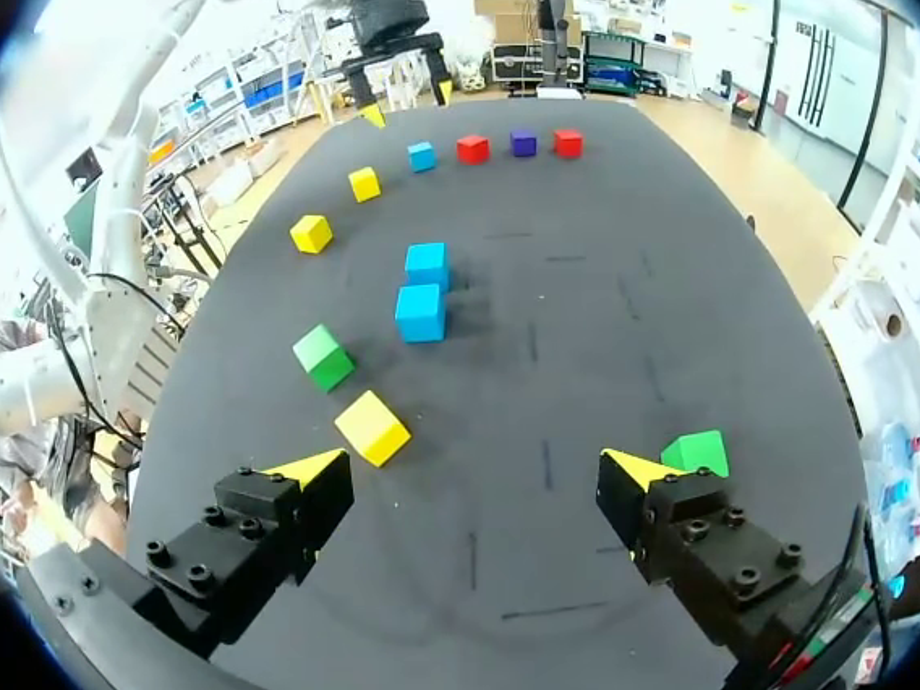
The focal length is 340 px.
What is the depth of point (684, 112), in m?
2.655
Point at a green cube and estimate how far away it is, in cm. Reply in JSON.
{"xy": [319, 353], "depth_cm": 21.5}
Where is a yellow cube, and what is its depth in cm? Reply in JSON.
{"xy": [370, 426], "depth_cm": 18.3}
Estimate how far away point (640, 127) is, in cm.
49.1
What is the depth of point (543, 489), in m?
0.184
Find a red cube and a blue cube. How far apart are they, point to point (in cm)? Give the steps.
Red cube: pixel (473, 148), depth ≈ 39.5 cm
Blue cube: pixel (420, 315), depth ≈ 22.9 cm
Difference across the image ≈ 22.9 cm
Depth difference = 39.5 - 22.9 = 16.6 cm
Straight-line distance = √(difference across the image² + depth difference²) = √(22.9² + 16.6²) = 28.3 cm
